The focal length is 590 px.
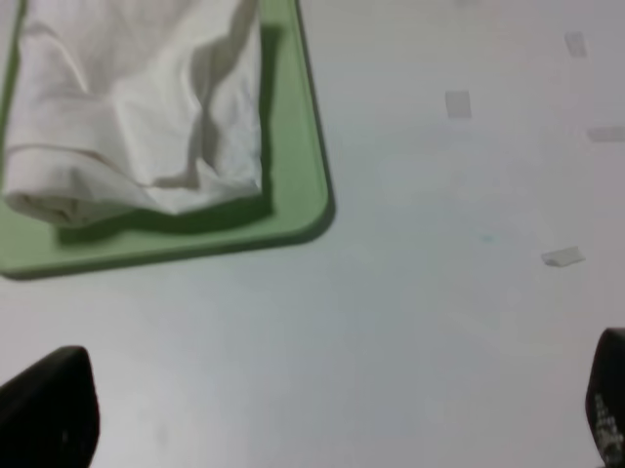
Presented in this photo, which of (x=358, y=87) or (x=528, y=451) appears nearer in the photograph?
(x=528, y=451)

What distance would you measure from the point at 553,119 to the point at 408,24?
5.36 inches

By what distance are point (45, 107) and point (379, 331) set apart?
23.7 cm

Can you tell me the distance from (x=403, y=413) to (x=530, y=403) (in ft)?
0.234

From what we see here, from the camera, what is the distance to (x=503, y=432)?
328mm

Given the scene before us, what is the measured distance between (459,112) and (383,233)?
11.4 centimetres

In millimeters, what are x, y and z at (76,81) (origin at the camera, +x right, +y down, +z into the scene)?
(-145, -92, 369)

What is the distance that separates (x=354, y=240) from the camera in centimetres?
38.7

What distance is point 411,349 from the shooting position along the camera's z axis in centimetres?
35.1

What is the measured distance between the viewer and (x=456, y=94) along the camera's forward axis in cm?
43.9

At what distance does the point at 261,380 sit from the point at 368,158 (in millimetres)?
169

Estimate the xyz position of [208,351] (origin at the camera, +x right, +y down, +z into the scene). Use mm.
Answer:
(-62, 73, 357)

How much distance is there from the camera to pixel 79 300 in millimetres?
378

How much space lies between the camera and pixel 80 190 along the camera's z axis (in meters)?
0.340

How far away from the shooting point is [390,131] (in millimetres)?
426

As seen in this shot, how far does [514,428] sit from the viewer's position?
0.329 meters

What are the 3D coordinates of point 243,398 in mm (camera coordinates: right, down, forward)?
(-39, 96, 342)

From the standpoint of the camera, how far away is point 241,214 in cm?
39.5

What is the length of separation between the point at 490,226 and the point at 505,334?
7.3cm
